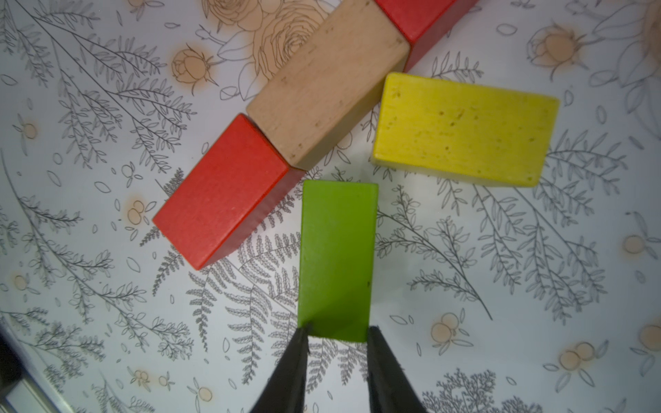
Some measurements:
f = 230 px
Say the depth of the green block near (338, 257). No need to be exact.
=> 9 centimetres.
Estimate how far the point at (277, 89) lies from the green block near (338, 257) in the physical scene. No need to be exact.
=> 7 centimetres.
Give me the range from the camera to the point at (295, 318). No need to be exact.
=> 13 centimetres.
